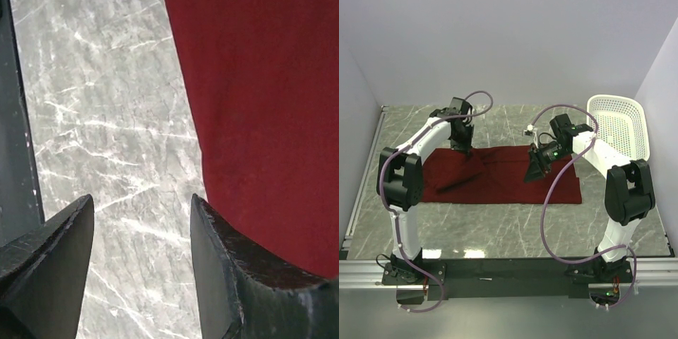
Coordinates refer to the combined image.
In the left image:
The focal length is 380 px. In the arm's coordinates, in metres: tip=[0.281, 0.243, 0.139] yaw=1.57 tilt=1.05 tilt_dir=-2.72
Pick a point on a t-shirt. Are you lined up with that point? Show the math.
T-shirt: pixel (298, 76)
Spot straight below the gripper: (255, 192)
Error right in the picture ≈ 0.029 m
Error up in the picture ≈ 0.073 m
Picture right, in the arm's axes = (cos(yaw), sin(yaw)) = (cos(1.57), sin(1.57)) = (0.001, 1.000)
Picture up, in the arm's axes = (-sin(yaw), cos(yaw)) = (-1.000, 0.001)
Move = error right * picture right + error up * picture up = 0.029 * (0.001, 1.000) + 0.073 * (-1.000, 0.001) = (-0.073, 0.029) m
Goal = tip + move = (0.281, 0.243) + (-0.073, 0.029) = (0.208, 0.272) m
Length of the move = sqrt((-0.073)^2 + 0.029^2) = 0.079 m
Lined up (within 0.02 m)? 0.079 >= 0.02, so no
